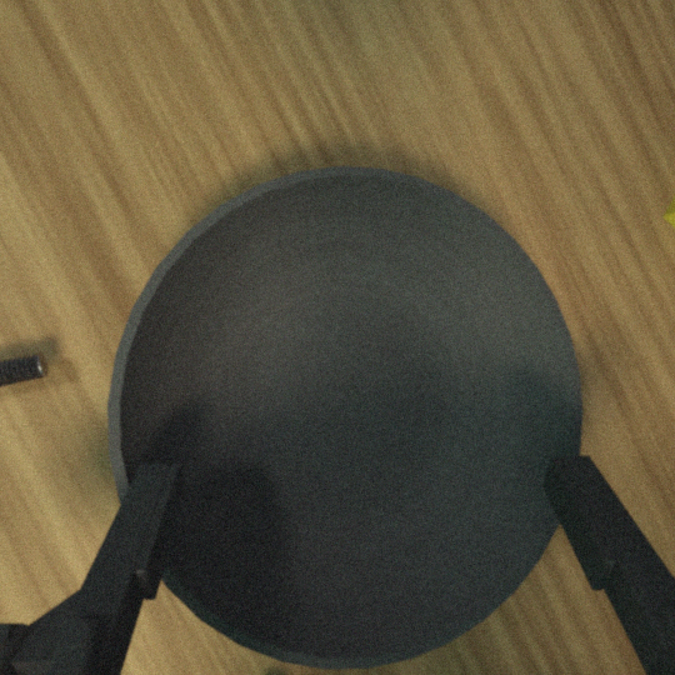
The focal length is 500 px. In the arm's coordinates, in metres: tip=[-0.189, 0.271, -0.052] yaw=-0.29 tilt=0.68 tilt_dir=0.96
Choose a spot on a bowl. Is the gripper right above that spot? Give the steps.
Bowl: at (348, 415)
Spot straight below the gripper: (325, 450)
Gap right in the image: about 0.009 m
Gap up in the image: about 0.012 m
Image right, in the arm's axes = (cos(yaw), sin(yaw)) = (cos(-0.29), sin(-0.29)) = (0.958, -0.286)
Image up, in the arm's axes = (-sin(yaw), cos(yaw)) = (0.286, 0.958)
Move = gap right * image right + gap up * image up = 0.009 * (0.958, -0.286) + 0.012 * (0.286, 0.958) = (0.012, 0.009) m
Target = tip + move = (-0.189, 0.271) + (0.012, 0.009) = (-0.177, 0.280) m
Length of the move = sqrt(0.012^2 + 0.009^2) = 0.015 m
Lined up (within 0.02 m)? 0.015 < 0.02, so yes
